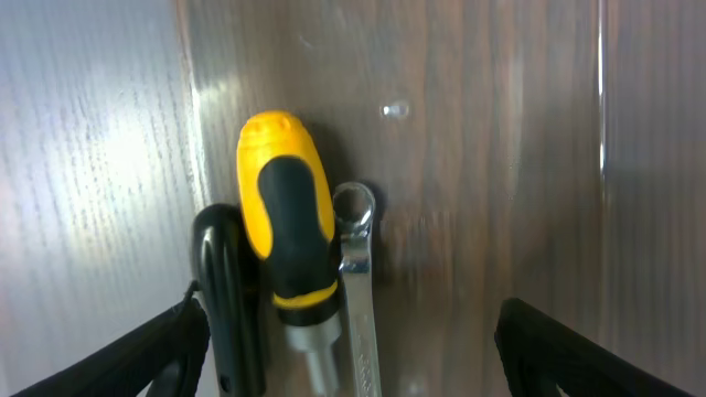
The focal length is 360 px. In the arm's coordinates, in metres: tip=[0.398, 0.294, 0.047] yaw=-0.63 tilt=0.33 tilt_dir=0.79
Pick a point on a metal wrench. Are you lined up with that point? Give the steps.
Metal wrench: at (354, 199)
Spot straight below the gripper: (344, 277)
Offset right in the picture ≈ 0.005 m
Offset up in the picture ≈ 0.029 m
Picture right, in the arm's axes = (cos(yaw), sin(yaw)) = (cos(-0.63), sin(-0.63)) = (0.808, -0.589)
Picture up, in the arm's axes = (-sin(yaw), cos(yaw)) = (0.589, 0.808)
Move = offset right × picture right + offset up × picture up = 0.005 × (0.808, -0.589) + 0.029 × (0.589, 0.808) = (0.021, 0.020) m
Target = tip + move = (0.398, 0.294) + (0.021, 0.020) = (0.419, 0.314) m
Length of the move = √(0.021² + 0.020²) = 0.029 m
Lined up (within 0.02 m)? 0.029 ≥ 0.02, so no
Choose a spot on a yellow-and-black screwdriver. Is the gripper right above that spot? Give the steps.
Yellow-and-black screwdriver: at (285, 196)
Spot straight below the gripper: (344, 277)
Offset right in the picture ≈ -0.019 m
Offset up in the picture ≈ 0.032 m
Picture right, in the arm's axes = (cos(yaw), sin(yaw)) = (cos(-0.63), sin(-0.63)) = (0.808, -0.589)
Picture up, in the arm's axes = (-sin(yaw), cos(yaw)) = (0.589, 0.808)
Move = offset right × picture right + offset up × picture up = -0.019 × (0.808, -0.589) + 0.032 × (0.589, 0.808) = (0.003, 0.037) m
Target = tip + move = (0.398, 0.294) + (0.003, 0.037) = (0.401, 0.331) m
Length of the move = √(0.003² + 0.037²) = 0.037 m
Lined up (within 0.02 m)? 0.037 ≥ 0.02, so no
